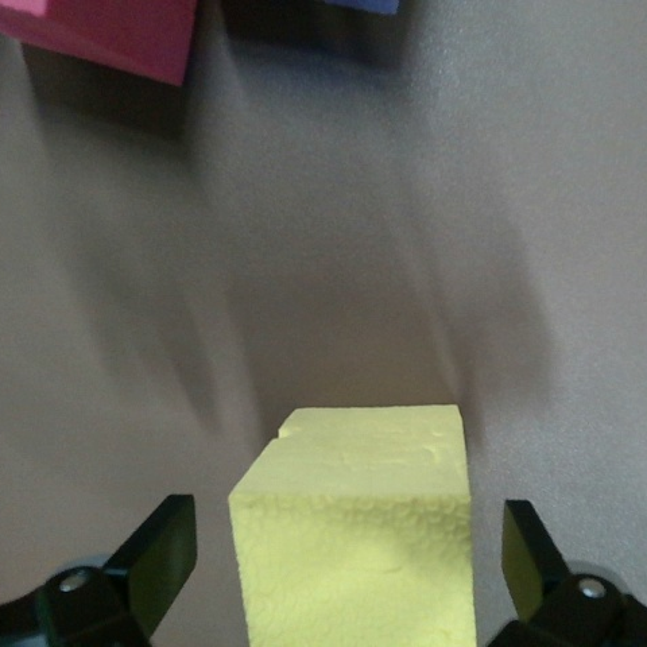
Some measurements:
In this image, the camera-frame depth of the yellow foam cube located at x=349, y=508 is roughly 4.7 inches.
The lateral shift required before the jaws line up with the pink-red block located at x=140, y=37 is 2.2 inches to the left.
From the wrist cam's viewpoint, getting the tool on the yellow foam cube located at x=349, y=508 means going up.
